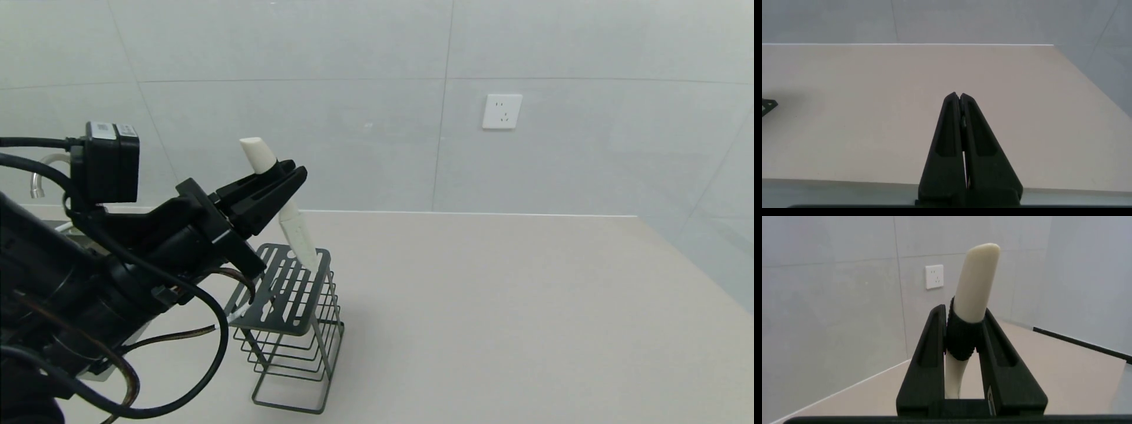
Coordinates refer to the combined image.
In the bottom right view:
(1) From the handle near (976,270), how far is point (889,237) (m)? Roughly is fine.
Solution: It's about 0.58 meters.
(2) Say the depth of the handle near (976,270). (Unit: m) Roughly is fine.
Solution: 0.08 meters or so.
(3) Quick sanity check: point (889,237) more than 0.3 meters out from the camera? Write 1 for yes and 0 for no.
Solution: 1
(4) How far is point (867,396) to point (979,257) (m)? Roughly is fine.
Solution: My estimate is 0.64 meters.
(5) Estimate the camera's range to point (959,366). (Unit: m) Roughly is fine.
Solution: It's 0.11 meters away.
(6) Please determine how far apart point (863,289) and point (848,348) are. (Unit: m) Roughly is fine.
Solution: Around 0.19 meters, point to point.
(7) Point (919,261) further away than point (848,348)? Write 1 for yes and 0 for no.
Solution: 1
(8) Checking: how far is point (959,366) from point (919,261) (m)? Roughly is fine.
Solution: About 0.63 meters, straight-line.
